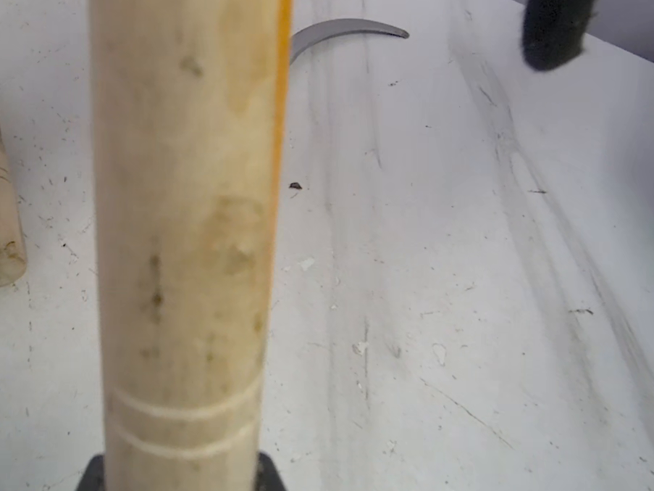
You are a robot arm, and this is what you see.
(1) Say which is more distant from the camera: the spot at <267, 490> or the spot at <400, 41>.
Solution: Probably the spot at <400, 41>.
(2) What's the range from the camera to the spot at <19, 88>?
Solution: That's 255 millimetres.
(3) I want to know how far the spot at <383, 221> is from the camera.
Solution: 303 millimetres from the camera.
